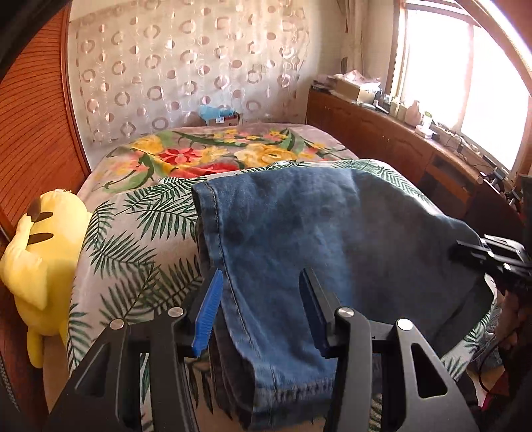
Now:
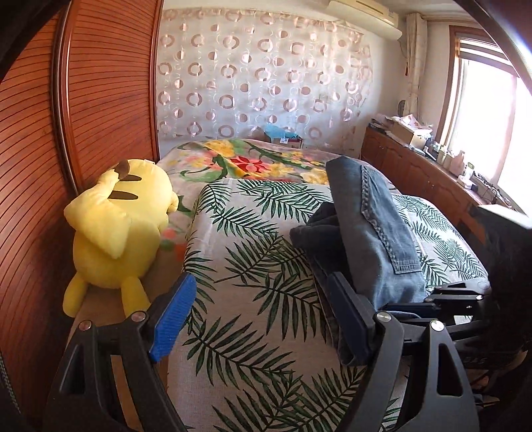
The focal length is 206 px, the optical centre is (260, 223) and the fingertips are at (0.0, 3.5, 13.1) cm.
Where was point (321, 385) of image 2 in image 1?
out of view
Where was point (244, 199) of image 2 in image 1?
[127, 221]
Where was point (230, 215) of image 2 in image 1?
[109, 247]
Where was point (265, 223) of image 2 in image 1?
[142, 251]
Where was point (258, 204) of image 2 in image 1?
[140, 223]
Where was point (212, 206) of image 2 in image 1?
[93, 240]
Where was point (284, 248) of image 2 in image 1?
[159, 284]
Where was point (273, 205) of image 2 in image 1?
[156, 220]
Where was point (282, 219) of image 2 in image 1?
[163, 240]
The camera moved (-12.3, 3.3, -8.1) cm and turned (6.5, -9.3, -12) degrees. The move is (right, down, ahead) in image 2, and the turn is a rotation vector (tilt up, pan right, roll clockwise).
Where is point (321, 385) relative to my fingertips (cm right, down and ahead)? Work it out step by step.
In image 1: out of view, so can't triangulate
Depth ≈ 14.2 cm
Right of the camera ≈ 5.7 cm
Down from the camera ≈ 15.2 cm
Offset = (right, down, depth) - fingertips = (5.7, 15.2, 14.2) - (0.0, 3.5, 13.1) = (5.7, 11.7, 1.1) cm
Would closing now pinch that exact spot? no
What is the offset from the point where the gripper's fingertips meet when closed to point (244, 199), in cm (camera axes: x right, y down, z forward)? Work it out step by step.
In image 1: (127, 221)
Lens distortion: too large to triangulate
Depth ≈ 37.2 cm
Right of the camera = (x - centre x) × depth / focal length = (244 - 260) × 37.2 / 206 = -2.9 cm
Down from the camera = (y - centre y) × depth / focal length = (199 - 223) × 37.2 / 206 = -4.3 cm
Offset = (right, down, depth) - fingertips = (-2.9, -4.3, 37.2) - (0.0, 3.5, 13.1) = (-2.9, -7.8, 24.1) cm
Would closing now pinch that exact spot? no
